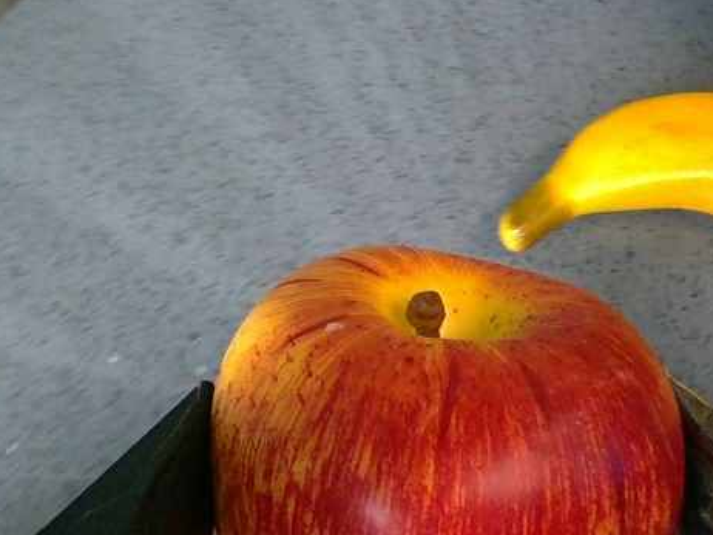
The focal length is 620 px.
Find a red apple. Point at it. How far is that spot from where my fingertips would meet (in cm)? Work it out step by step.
Where the fingertips would meet: at (430, 402), depth ≈ 10.2 cm
Red apple: at (477, 478), depth ≈ 6.9 cm
Forward = object depth - fingertip depth = 6.9 - 10.2 = -3.3 cm
Right of the fingertips ≈ 0.2 cm
Down from the fingertips ≈ 0.2 cm
Total distance = √(forward² + right² + down²) = √((-3.3)² + 0.2² + 0.2²) = 3.3 cm
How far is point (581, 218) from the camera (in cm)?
24.5
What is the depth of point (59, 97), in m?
0.35
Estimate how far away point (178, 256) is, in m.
0.29
